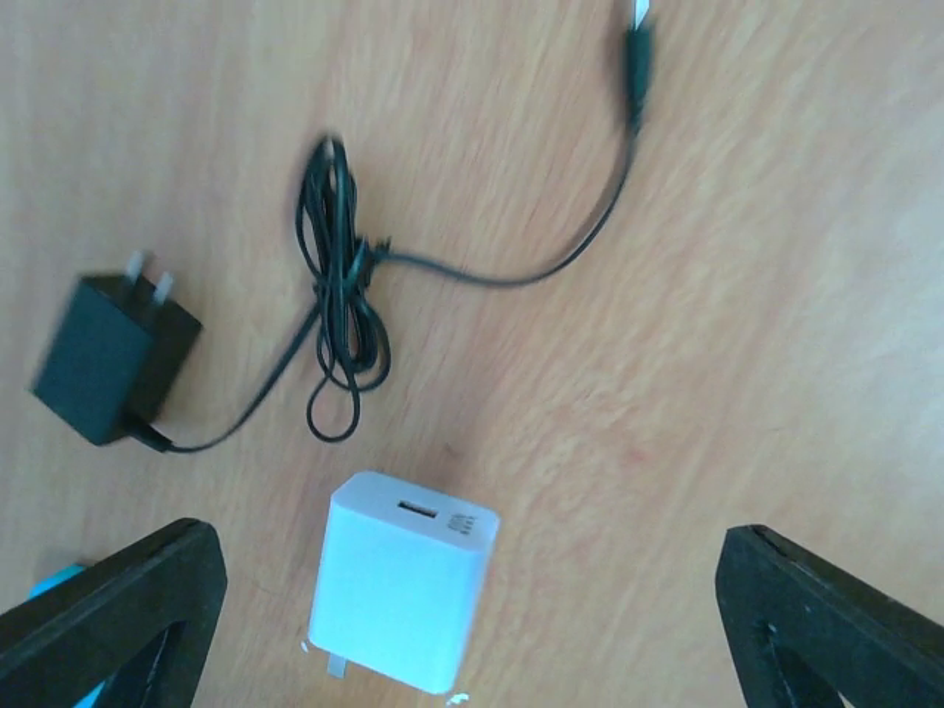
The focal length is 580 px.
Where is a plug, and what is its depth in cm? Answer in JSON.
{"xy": [123, 342], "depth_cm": 18.4}
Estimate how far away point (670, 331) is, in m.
0.166
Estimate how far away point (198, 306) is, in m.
0.204
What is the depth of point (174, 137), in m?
0.196
